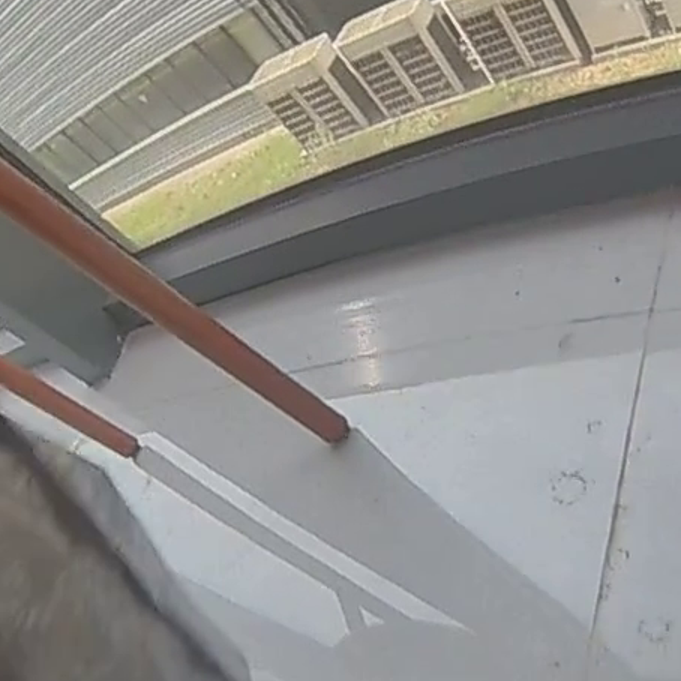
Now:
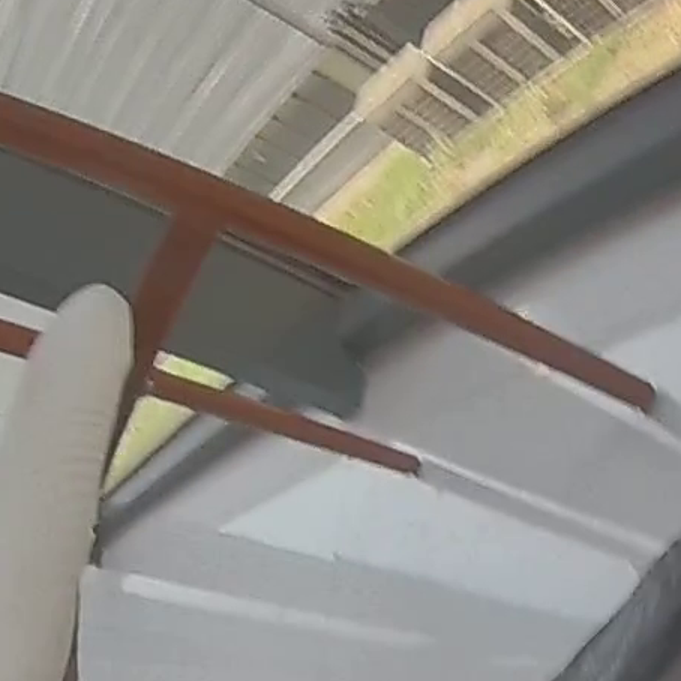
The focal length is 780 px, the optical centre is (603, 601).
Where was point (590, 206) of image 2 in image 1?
[355, 238]
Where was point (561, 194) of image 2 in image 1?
[331, 220]
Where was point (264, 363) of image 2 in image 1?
[23, 315]
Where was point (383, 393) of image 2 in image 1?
[128, 371]
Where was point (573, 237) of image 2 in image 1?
[335, 264]
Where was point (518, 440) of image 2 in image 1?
[226, 444]
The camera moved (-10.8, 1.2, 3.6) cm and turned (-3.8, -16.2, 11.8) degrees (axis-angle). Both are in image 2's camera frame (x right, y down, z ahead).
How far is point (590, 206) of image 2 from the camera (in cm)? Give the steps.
Match in image 1: (355, 238)
Lens distortion: too large to triangulate
Depth ≈ 75.1 cm
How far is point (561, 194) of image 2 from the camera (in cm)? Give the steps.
Match in image 1: (331, 220)
Lens distortion: too large to triangulate
Depth ≈ 74.3 cm
